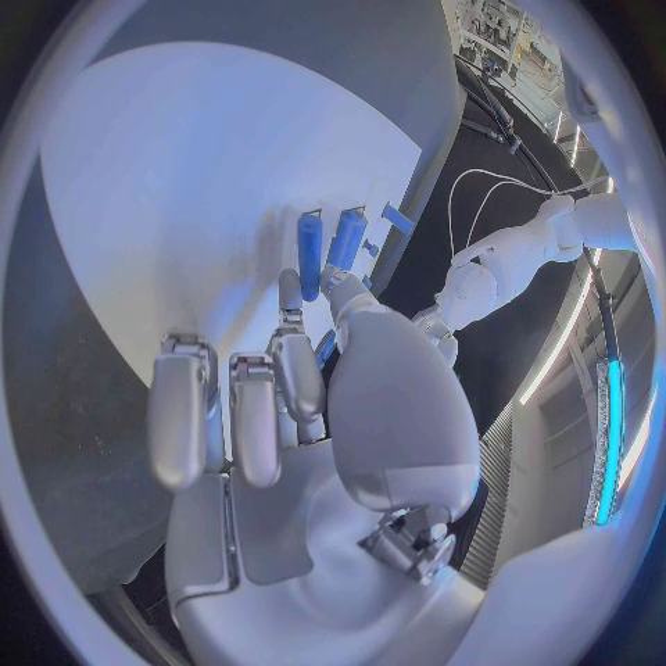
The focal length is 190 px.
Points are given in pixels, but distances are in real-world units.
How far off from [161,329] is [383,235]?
0.322 m

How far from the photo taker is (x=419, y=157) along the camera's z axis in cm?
25.3

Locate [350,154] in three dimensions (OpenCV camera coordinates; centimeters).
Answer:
(1.9, -11.4, 12.5)

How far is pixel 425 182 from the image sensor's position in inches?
15.03

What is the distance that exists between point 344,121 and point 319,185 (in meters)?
0.043

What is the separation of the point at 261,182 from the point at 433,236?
0.718 meters

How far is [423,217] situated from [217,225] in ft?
2.409

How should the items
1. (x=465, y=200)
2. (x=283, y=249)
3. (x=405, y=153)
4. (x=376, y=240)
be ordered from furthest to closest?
1. (x=465, y=200)
2. (x=376, y=240)
3. (x=405, y=153)
4. (x=283, y=249)

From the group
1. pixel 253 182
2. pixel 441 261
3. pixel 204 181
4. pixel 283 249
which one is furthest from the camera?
pixel 441 261

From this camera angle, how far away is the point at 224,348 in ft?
0.431

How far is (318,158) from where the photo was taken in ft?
0.342

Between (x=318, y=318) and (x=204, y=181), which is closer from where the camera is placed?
(x=204, y=181)

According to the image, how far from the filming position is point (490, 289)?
26.9 cm

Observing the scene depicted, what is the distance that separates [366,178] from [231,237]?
0.145 m

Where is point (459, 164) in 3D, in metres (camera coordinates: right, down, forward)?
(0.462, -0.465, 0.449)

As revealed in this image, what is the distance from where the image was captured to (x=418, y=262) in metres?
0.679

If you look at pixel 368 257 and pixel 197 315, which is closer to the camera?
pixel 197 315

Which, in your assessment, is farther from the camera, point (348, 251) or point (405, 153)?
point (405, 153)

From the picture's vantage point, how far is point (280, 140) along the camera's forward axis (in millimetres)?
77

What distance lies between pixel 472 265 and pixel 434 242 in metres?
0.392

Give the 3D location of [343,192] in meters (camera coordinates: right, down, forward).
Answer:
(0.015, -0.098, 0.146)

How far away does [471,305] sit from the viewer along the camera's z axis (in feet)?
0.989

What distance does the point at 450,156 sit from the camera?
455 mm
